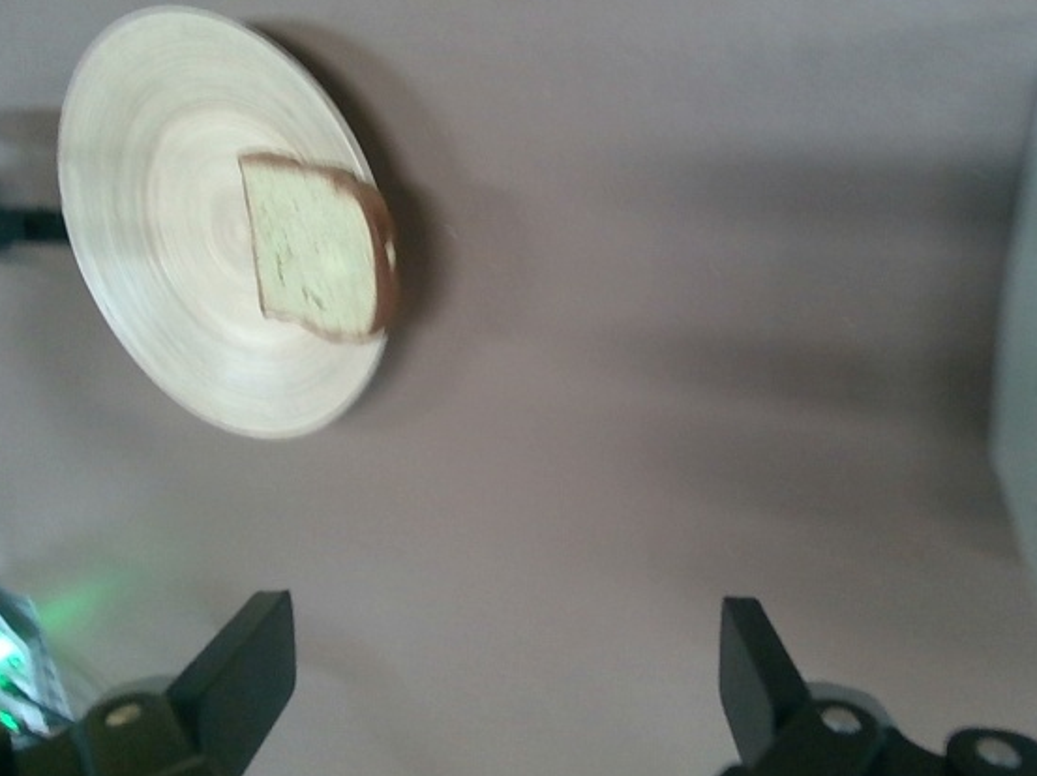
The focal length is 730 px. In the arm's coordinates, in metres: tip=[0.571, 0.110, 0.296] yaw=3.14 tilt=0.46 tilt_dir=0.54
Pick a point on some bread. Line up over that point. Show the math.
Bread: pixel (321, 223)
Where the gripper would land: (736, 290)
Offset right in the image ≈ -0.253 m
Offset up in the image ≈ 0.033 m
Image right, in the arm's axes = (cos(yaw), sin(yaw)) = (cos(3.14), sin(3.14)) = (-1.000, 0.002)
Image up, in the arm's axes = (-sin(yaw), cos(yaw)) = (-0.002, -1.000)
Move = offset right · image right + offset up · image up = -0.253 · (-1.000, 0.002) + 0.033 · (-0.002, -1.000) = (0.253, -0.034) m
New position = tip + move = (0.571, 0.110) + (0.253, -0.034) = (0.824, 0.076) m
Distance to move = √(0.253² + (-0.034)²) = 0.255 m
Already lined up (within 0.02 m)? 0.255 ≥ 0.02, so no
